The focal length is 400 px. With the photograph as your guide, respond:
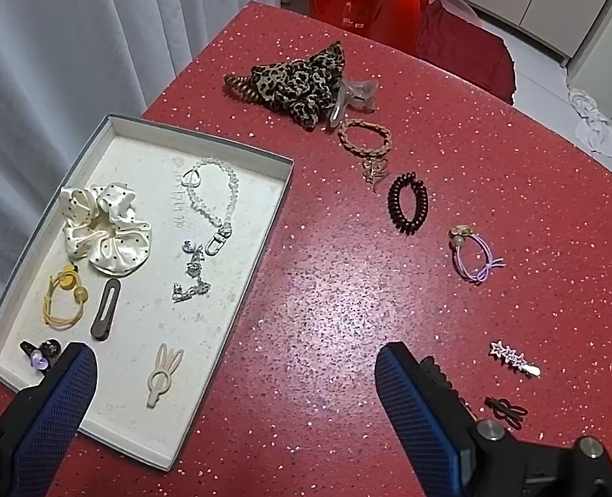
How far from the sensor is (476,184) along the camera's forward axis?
16.62 inches

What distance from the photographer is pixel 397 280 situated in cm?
36.9

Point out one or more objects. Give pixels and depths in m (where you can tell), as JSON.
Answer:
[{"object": "dark coil tie", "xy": [407, 201]}, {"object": "braided bracelet", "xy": [365, 140]}, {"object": "grey tray", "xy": [244, 263], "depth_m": 0.356}, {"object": "small black clip", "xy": [505, 409], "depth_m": 0.327}, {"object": "purple tie", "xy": [475, 253]}, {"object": "leopard scrunchie", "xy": [300, 81], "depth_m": 0.413}]

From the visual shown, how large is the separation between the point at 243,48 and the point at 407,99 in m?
0.220

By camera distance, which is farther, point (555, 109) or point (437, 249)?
point (555, 109)

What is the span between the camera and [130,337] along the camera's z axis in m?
0.317

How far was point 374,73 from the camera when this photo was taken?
1.566 ft

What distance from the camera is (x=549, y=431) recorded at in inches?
12.80

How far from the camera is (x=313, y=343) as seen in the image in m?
0.338

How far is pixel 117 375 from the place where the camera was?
30.4 cm

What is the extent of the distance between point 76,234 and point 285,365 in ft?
0.721

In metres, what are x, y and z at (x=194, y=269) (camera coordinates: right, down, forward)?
(-0.098, 0.019, 0.346)

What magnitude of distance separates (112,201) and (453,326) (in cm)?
33.2

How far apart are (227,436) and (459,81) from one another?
0.508 metres

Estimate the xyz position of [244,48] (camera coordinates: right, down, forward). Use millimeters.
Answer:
(-72, -262, 474)

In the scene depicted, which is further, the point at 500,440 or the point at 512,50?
the point at 512,50

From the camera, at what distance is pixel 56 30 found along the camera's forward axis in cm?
42.5

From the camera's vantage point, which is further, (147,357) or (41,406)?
(147,357)
